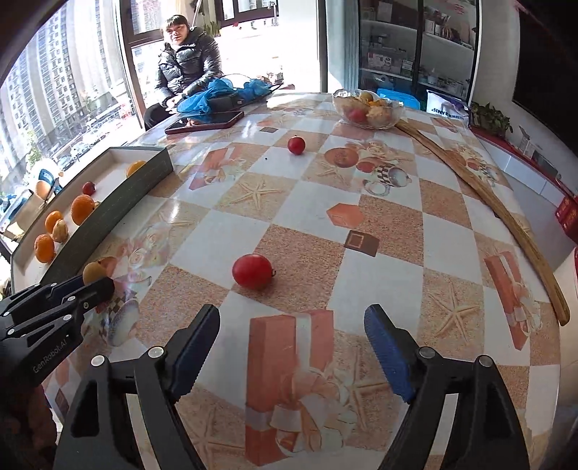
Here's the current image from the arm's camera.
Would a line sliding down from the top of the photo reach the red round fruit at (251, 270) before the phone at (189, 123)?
no
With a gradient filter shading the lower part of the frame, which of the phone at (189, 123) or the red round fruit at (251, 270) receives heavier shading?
the red round fruit
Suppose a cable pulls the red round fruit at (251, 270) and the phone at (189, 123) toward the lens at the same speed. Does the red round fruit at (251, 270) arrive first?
yes
